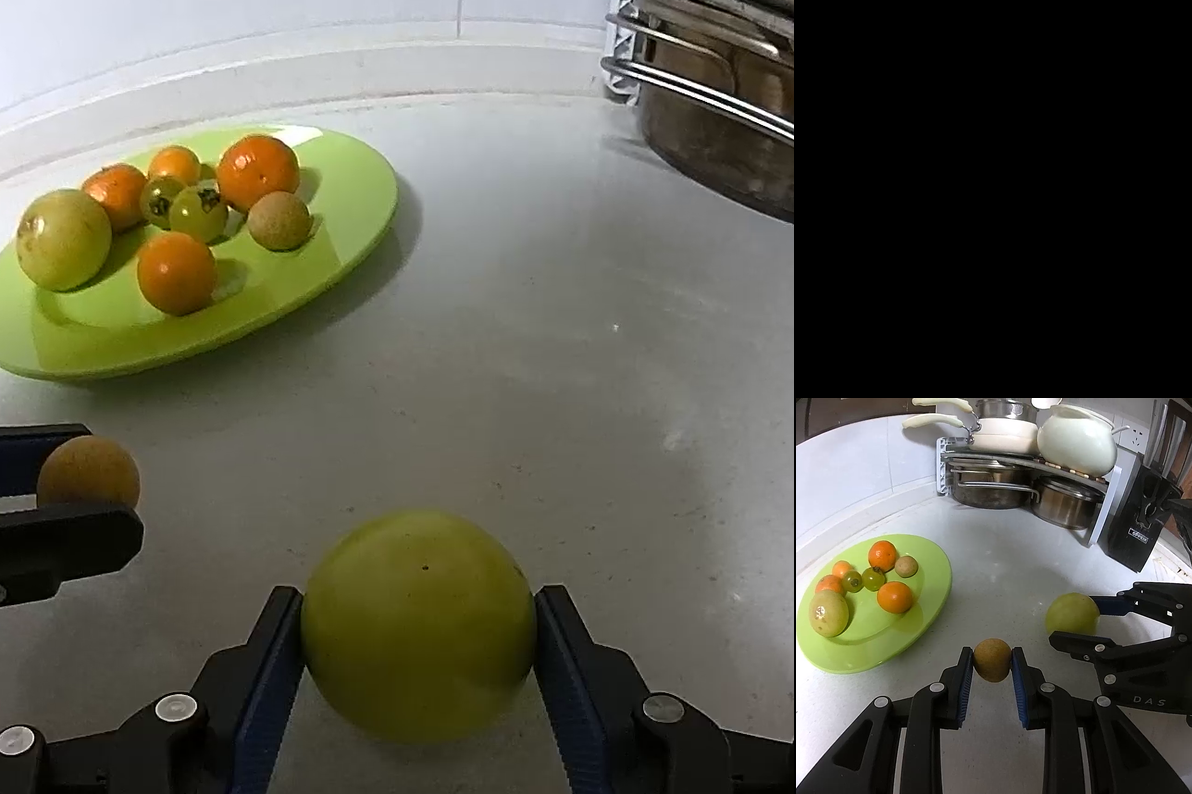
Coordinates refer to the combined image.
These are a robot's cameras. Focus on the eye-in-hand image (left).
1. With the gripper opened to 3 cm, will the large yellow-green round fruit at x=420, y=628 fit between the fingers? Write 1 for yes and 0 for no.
0
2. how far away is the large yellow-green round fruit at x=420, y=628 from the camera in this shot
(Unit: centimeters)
I'd estimate 9.3 cm.
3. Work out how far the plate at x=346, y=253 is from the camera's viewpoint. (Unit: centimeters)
I'd say 21.2 cm.
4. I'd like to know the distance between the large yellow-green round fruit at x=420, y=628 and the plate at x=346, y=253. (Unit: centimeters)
I get 16.1 cm.
